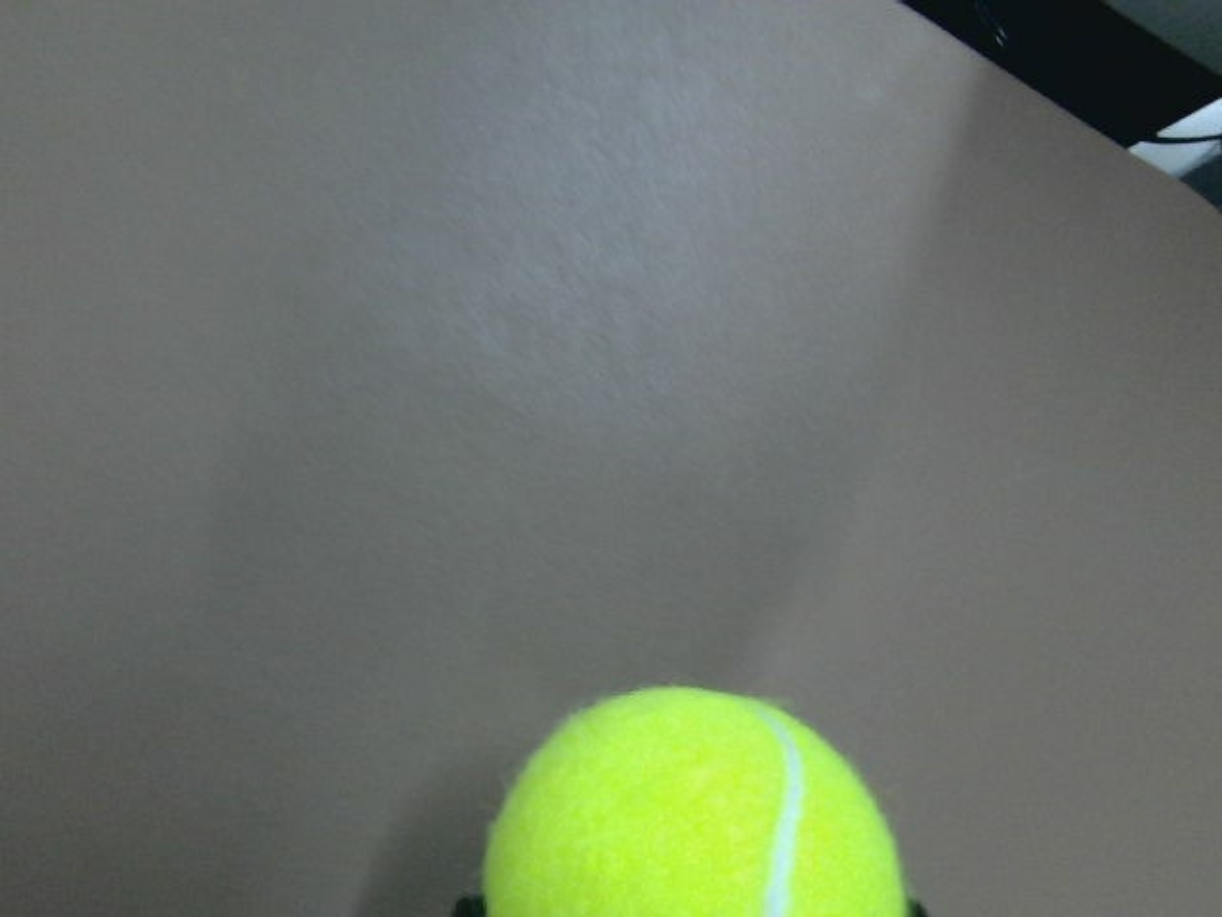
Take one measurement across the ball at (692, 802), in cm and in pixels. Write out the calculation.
Actual size ≈ 5.9 cm
Endpoints: (505, 802), (873, 802)
Size in the image = 873 - 505 = 368 px
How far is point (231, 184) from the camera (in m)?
0.246
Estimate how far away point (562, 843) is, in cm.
12.8
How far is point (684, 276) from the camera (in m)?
0.266
